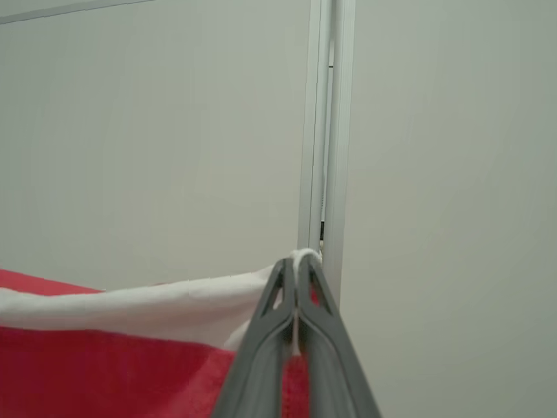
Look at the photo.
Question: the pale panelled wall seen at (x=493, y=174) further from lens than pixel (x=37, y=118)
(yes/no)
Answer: no

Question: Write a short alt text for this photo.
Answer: A gripper holds red and white cloth in front of pale panels.

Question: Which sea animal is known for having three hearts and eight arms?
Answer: The octopus

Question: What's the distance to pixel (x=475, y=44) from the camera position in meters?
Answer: 0.469

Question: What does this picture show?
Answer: The picture shows a grey gripper at the bottom with its tips together at a piece of red and white fabric, against a plain, pale panelled background.

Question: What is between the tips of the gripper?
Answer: Part of the cloth appears to be pinched between the gripper's tips.

